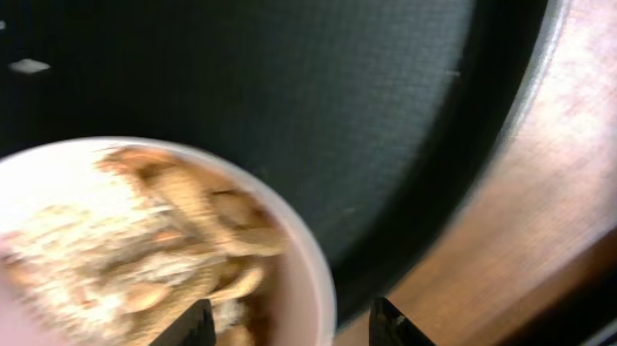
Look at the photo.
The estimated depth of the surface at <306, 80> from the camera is 5.5 inches.
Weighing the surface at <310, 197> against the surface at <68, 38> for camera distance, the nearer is the surface at <68, 38>.
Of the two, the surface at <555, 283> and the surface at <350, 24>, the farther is the surface at <555, 283>.
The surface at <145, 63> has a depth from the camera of 5.1 inches.
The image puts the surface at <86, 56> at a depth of 5.0 inches.
